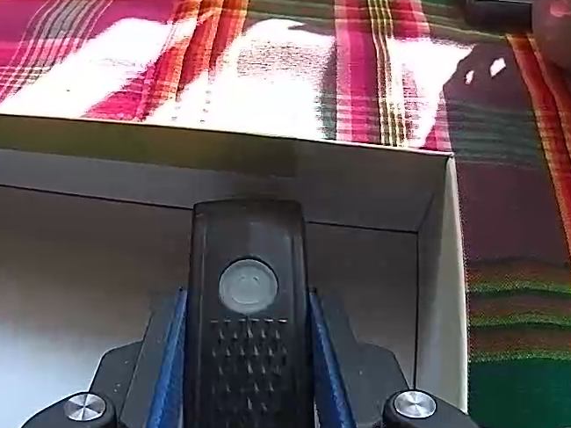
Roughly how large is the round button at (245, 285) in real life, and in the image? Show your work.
Actual size ≈ 1.3 cm
Opposite edges: (222, 274), (274, 300)
Size in pixels = √((274 − 222)² + (300 − 274)²) = 58 px
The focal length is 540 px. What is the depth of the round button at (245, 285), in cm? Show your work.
Depth = focal length × actual size / size in pixels = 540 × 1.3 / 58 = 12.1 cm
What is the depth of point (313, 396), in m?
0.10
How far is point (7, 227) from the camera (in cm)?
15.7
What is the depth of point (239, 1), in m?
0.22
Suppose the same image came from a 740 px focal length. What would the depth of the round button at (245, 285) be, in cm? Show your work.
Depth = focal length × actual size / size in pixels = 740 × 1.3 / 58 = 16.6 cm
